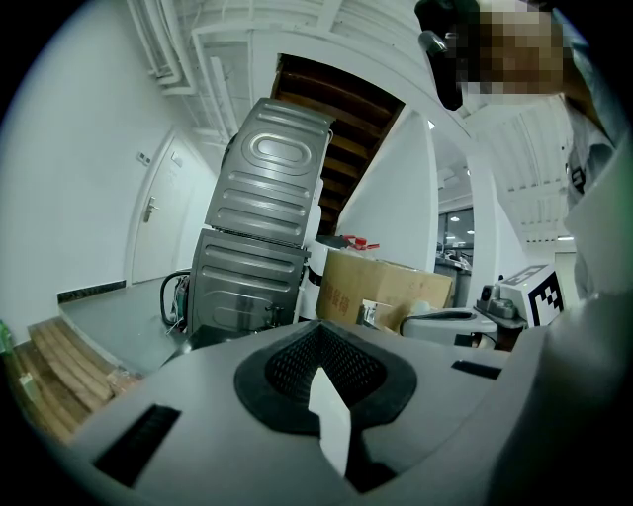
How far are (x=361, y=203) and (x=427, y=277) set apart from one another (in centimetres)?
161.7

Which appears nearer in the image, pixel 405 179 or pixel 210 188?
pixel 405 179

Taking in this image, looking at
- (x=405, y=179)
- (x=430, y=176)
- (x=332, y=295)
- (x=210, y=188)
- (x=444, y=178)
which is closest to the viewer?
(x=332, y=295)

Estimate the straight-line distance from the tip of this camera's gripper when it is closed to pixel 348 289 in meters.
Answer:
0.586

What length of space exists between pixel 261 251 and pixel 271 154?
0.492 m

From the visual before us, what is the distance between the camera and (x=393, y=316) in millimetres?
540

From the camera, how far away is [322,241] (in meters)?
1.521

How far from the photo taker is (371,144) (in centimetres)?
152.3

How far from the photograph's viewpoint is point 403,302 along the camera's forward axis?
1.787ft

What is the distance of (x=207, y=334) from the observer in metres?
0.339

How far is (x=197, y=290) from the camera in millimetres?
569

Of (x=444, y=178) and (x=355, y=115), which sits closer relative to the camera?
(x=355, y=115)

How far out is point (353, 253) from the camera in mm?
779

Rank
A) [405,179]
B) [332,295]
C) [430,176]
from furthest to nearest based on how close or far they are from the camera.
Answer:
[405,179]
[430,176]
[332,295]

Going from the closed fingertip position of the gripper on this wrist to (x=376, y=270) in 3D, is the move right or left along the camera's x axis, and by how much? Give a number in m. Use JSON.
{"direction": "right", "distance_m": 0.215}

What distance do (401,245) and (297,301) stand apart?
94.9cm

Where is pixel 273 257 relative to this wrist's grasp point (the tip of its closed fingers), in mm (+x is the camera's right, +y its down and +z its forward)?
(-212, -16, 561)

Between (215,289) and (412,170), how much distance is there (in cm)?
168.3

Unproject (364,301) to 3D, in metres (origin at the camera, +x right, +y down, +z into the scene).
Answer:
(0.152, 0.172, 0.459)

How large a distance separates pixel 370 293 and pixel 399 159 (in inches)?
59.78

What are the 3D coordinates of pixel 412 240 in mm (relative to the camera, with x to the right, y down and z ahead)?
(731, -67, 1031)

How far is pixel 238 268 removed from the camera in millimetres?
627

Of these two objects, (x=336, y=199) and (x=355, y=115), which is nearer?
(x=355, y=115)

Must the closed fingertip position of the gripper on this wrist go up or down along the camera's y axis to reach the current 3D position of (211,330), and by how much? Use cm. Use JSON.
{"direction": "down", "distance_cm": 18.8}

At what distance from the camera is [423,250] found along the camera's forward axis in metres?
0.917

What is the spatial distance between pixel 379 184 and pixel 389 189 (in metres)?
0.247

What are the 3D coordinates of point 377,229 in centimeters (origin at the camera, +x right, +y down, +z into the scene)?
(63.5, -20.9, 151.6)
